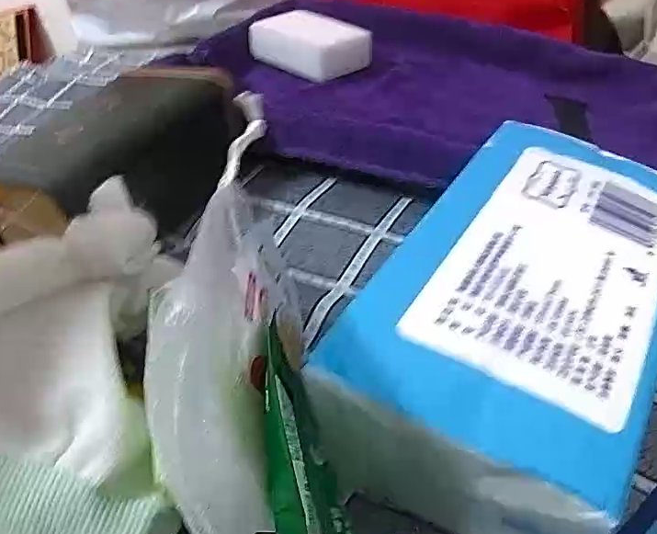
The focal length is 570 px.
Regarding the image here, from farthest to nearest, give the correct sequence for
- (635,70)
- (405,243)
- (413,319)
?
(635,70) → (405,243) → (413,319)

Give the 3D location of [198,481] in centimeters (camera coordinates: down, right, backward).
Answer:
(4.7, -3.0, -11.9)

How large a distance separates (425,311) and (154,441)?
0.255ft

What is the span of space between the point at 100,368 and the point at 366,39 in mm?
327

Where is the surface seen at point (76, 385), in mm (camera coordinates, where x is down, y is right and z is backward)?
(30, -69, -142)

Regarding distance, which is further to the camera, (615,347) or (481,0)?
(481,0)

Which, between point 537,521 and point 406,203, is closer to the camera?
point 537,521

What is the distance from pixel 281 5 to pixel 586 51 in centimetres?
25.0

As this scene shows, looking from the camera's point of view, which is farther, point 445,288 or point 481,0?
point 481,0

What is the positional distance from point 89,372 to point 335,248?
0.455 feet

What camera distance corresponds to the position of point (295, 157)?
0.301 meters

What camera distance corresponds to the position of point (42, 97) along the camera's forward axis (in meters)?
0.451

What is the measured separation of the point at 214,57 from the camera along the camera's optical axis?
39.2cm

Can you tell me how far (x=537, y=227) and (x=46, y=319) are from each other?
15.4 cm

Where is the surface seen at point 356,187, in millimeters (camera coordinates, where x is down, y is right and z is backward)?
(-42, 15, -298)

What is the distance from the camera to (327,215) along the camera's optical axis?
0.279m

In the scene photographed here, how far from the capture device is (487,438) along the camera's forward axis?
0.402 feet

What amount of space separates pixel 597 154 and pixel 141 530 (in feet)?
0.690

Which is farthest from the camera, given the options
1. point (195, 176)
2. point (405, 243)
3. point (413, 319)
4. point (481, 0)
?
point (481, 0)

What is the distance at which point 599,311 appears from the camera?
147 mm

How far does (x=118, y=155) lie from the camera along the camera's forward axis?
0.232 meters

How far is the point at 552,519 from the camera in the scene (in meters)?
0.120

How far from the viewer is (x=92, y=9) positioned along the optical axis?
0.495 meters
